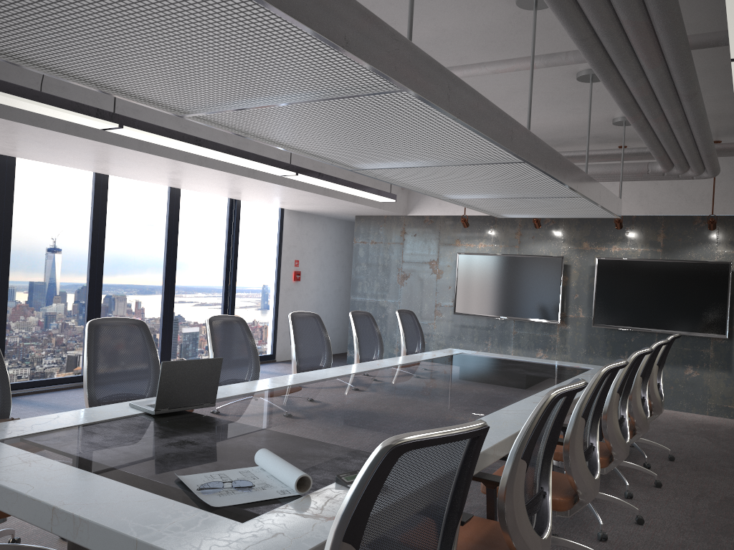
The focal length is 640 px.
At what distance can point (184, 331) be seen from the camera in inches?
354

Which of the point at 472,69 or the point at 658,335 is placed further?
the point at 658,335

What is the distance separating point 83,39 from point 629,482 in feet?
15.9

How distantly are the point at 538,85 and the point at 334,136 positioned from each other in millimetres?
2925

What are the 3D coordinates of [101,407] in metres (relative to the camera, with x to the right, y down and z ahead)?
(-1.39, 0.69, 3.32)

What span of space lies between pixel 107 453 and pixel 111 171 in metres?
5.40

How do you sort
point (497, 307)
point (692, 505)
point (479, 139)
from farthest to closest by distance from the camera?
1. point (497, 307)
2. point (692, 505)
3. point (479, 139)

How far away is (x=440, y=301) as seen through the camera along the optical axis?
10.0 m

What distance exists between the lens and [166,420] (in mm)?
3153

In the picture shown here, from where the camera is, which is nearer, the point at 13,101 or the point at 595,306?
the point at 13,101

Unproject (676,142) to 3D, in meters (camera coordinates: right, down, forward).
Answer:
(2.70, -1.15, 5.55)

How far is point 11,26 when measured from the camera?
2.21m

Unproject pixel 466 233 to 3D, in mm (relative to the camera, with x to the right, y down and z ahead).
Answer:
(1533, -647, 9813)

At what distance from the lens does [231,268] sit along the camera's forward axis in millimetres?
9659

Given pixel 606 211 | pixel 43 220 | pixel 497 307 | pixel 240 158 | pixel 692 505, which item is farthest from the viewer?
pixel 497 307

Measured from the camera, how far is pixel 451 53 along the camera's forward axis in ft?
16.8

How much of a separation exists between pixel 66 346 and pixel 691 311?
7.67m

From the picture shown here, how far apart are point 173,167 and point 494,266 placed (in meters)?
4.89

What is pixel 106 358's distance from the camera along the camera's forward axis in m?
3.82

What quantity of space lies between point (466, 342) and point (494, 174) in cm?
544

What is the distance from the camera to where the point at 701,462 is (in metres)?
5.76

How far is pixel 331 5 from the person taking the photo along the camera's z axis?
6.94ft
